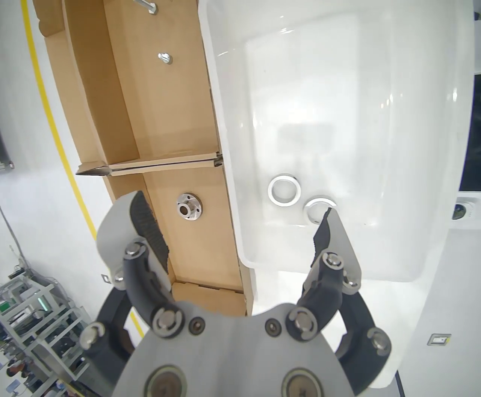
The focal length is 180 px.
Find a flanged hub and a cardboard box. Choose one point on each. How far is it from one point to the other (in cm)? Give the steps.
Flanged hub: at (189, 205), depth ≈ 33.6 cm
Cardboard box: at (124, 112), depth ≈ 32.8 cm
Offset in the image plane ≈ 21.5 cm
Depth offset = 33.6 - 32.8 = 0.8 cm
Distance = √(offset in the image plane² + depth offset²) = √(21.5² + 0.8²) = 21.5 cm
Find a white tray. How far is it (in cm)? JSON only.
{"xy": [338, 112], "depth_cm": 22.2}
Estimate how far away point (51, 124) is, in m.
1.41
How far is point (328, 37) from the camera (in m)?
0.20
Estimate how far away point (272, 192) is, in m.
0.28
